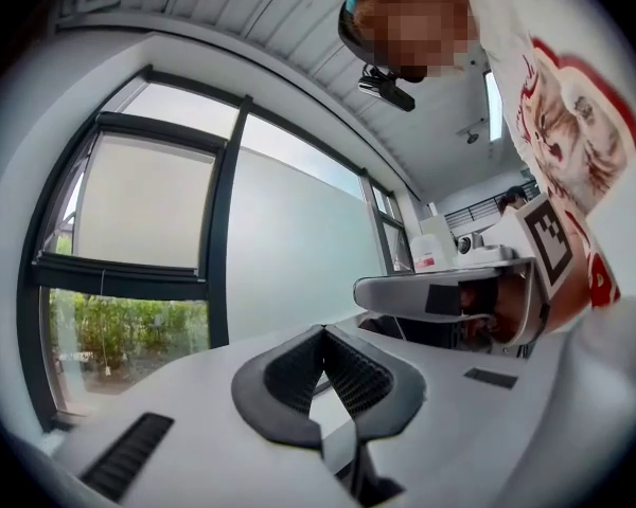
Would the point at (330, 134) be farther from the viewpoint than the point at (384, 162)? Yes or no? No
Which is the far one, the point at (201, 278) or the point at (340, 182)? The point at (340, 182)
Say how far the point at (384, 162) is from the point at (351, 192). 0.77 m
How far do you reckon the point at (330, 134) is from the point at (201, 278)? 1.72 m
